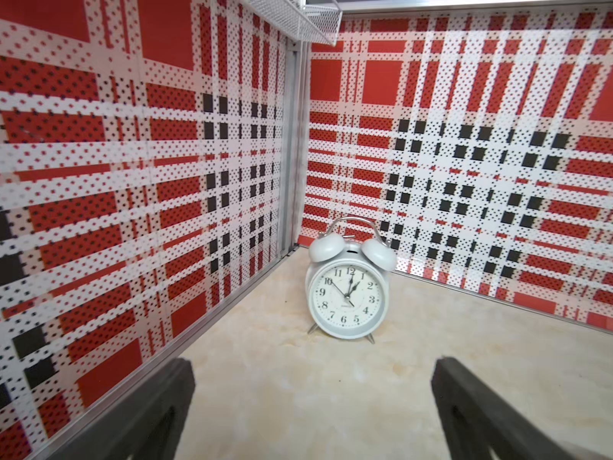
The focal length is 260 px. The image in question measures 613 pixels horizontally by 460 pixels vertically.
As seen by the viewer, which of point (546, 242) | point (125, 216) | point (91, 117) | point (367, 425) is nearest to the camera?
point (91, 117)

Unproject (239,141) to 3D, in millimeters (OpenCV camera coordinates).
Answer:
(-110, -136, 422)

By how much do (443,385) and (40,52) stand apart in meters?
0.324

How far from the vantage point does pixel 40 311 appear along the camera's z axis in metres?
0.231

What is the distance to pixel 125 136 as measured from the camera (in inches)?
10.36

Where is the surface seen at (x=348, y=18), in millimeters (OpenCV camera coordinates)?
(76, -359, 463)

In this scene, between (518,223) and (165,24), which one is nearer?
(165,24)

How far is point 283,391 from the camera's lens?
0.283 m

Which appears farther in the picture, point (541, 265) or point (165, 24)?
point (541, 265)

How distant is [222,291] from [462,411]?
0.438m

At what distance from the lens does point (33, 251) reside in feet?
0.715

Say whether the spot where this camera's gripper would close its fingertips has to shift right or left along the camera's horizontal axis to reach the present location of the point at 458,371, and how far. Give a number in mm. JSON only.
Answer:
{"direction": "right", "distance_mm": 48}

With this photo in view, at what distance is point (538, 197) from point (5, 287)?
0.711 metres

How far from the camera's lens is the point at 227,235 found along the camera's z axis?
448 millimetres

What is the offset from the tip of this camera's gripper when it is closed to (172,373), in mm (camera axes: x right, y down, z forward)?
(-45, -5, -11)

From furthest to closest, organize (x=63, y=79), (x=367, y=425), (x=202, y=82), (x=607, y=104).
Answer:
(x=607, y=104) → (x=202, y=82) → (x=367, y=425) → (x=63, y=79)

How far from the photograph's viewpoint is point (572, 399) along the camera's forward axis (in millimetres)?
305

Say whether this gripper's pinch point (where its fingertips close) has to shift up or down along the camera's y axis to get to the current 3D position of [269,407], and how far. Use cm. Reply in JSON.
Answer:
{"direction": "down", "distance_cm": 12.1}

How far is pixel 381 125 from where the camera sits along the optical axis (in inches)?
20.25

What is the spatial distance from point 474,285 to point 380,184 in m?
0.284

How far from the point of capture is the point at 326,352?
33.8 cm

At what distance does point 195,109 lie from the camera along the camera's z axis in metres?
0.333

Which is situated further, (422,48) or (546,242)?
(546,242)

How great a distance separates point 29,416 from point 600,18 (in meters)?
0.806

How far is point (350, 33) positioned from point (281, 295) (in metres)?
0.467

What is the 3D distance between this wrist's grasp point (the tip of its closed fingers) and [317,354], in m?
0.258

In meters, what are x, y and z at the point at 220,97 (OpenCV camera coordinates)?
(-0.122, -0.177, 0.365)
